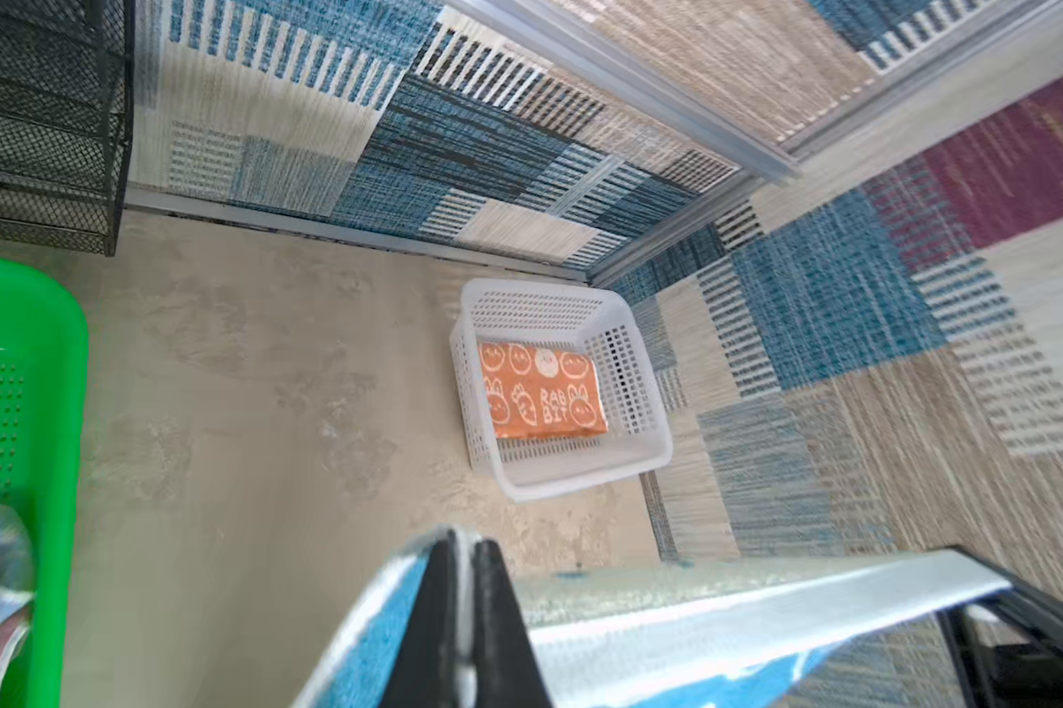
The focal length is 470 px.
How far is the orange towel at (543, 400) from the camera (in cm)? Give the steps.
True span ≈ 13.0 cm
Endpoints: (541, 348), (546, 437)
Span in the image = √((546 − 541)² + (437 − 348)²) = 89 px
Distance from the camera = focal length × true span / span in the image = 470 × 13.0 / 89 = 68.7 cm
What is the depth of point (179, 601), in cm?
41.7
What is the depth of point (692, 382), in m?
0.799
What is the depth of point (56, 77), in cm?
40.0
